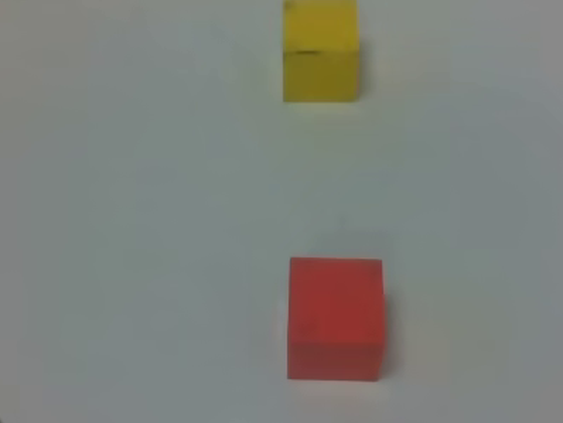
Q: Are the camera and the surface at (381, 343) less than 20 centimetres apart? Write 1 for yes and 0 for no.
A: 0
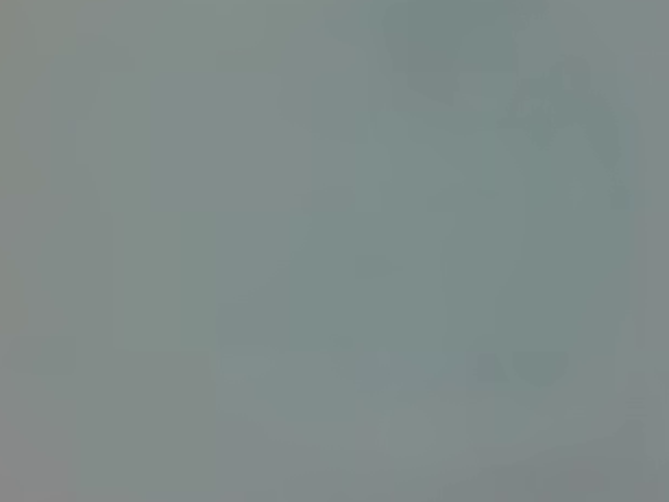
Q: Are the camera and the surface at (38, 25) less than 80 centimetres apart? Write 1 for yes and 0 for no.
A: 1
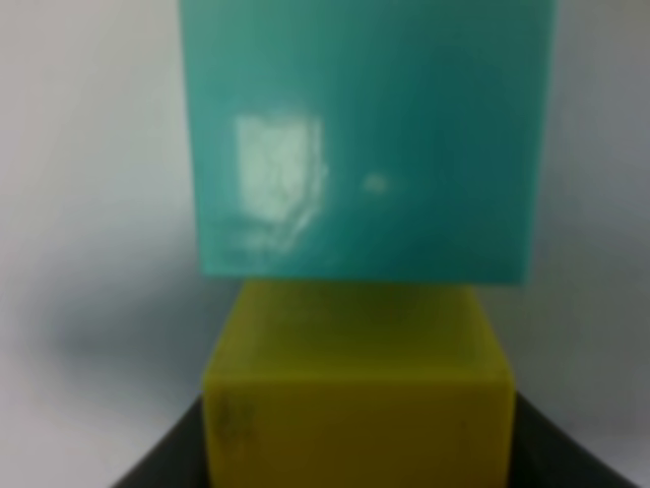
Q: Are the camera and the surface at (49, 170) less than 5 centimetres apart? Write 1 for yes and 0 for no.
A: 0
